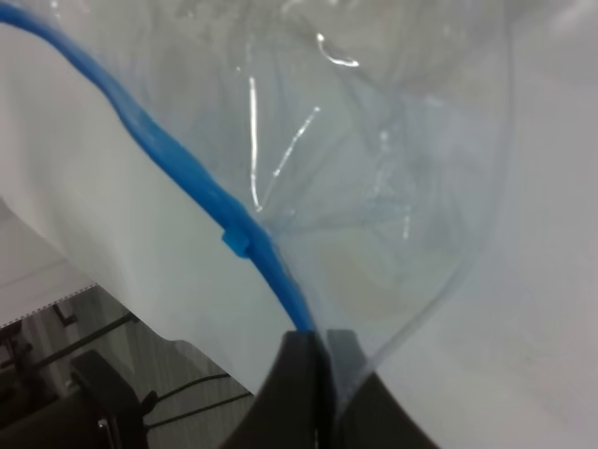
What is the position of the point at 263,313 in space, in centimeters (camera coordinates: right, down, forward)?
(-2.3, 5.7, 37.4)

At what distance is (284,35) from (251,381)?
256 mm

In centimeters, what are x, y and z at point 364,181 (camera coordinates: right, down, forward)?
(3.2, -2.2, 26.7)

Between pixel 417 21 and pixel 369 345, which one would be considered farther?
pixel 369 345

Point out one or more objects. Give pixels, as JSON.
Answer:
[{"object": "small blue nub", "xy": [235, 244]}, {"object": "blue zipper strip", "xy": [186, 172]}]

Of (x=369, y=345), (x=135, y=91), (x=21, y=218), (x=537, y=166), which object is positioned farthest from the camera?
(x=21, y=218)

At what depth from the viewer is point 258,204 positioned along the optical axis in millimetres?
331

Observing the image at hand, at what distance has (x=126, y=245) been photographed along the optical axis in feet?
1.623

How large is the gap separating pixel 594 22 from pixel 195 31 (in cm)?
20.9

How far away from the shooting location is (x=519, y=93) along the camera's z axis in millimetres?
199

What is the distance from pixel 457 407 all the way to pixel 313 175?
0.134 meters

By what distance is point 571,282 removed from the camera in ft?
0.689

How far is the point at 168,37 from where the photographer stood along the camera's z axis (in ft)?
1.102

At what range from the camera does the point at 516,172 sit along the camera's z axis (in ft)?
0.690

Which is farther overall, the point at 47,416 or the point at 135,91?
the point at 47,416

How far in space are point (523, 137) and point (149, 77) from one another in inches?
9.83

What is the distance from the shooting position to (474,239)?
0.764 feet

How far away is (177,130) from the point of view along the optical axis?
0.364m
